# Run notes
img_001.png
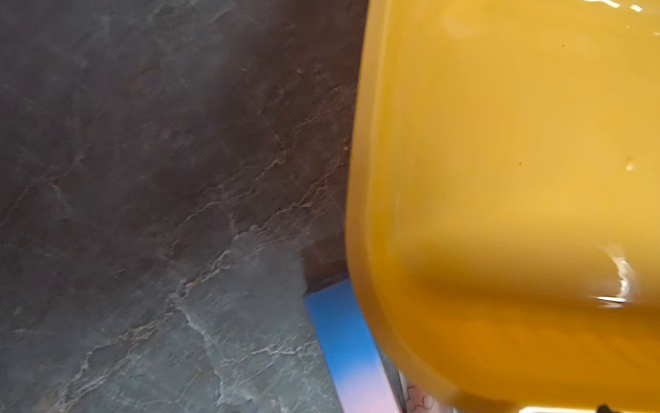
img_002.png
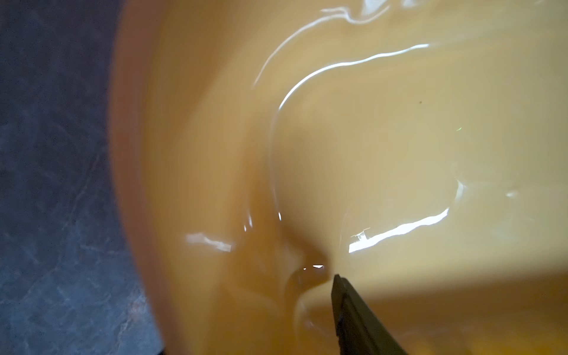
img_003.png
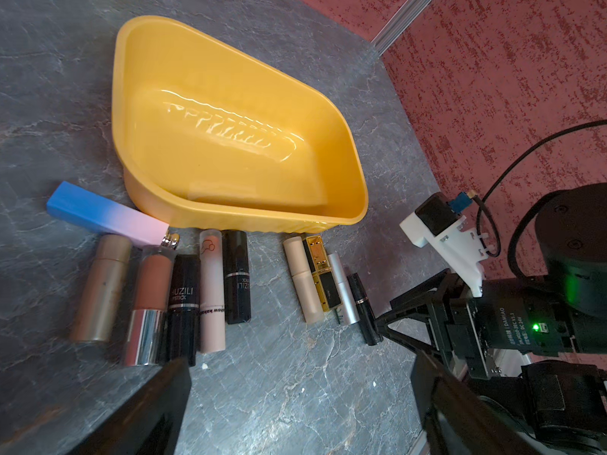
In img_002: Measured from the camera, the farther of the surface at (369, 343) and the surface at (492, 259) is the surface at (492, 259).
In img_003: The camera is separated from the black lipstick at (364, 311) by 302 millimetres.
